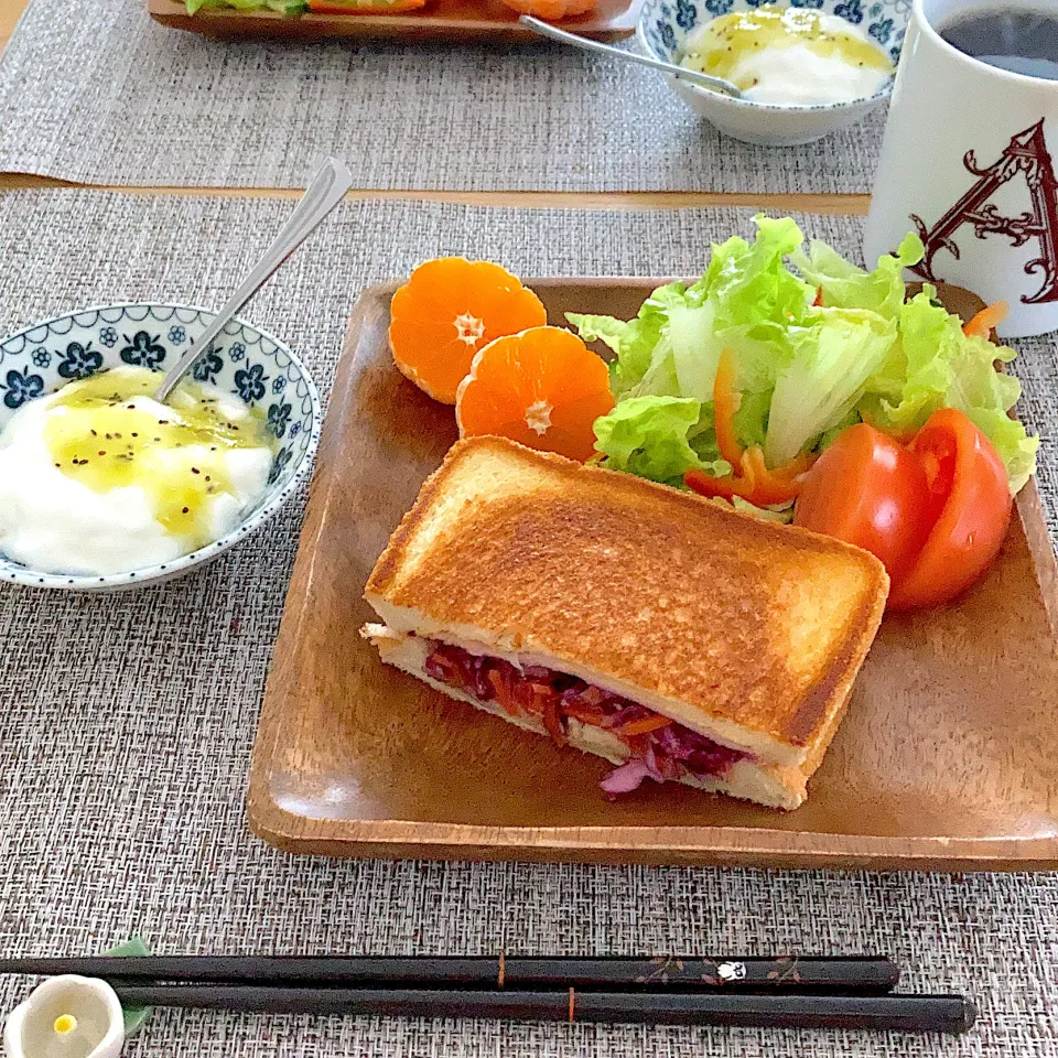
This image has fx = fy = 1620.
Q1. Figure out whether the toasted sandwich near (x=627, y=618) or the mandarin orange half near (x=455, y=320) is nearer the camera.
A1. The toasted sandwich, by the look of it.

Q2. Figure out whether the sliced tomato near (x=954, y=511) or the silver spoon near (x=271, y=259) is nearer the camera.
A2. The sliced tomato, by the look of it.

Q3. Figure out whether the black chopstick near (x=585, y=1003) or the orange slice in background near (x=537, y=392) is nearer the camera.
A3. The black chopstick, by the look of it.

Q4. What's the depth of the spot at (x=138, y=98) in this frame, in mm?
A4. That's 638 millimetres.

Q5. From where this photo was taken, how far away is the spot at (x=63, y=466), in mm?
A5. Roughly 436 millimetres.

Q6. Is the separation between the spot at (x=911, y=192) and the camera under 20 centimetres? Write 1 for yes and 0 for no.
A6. 0

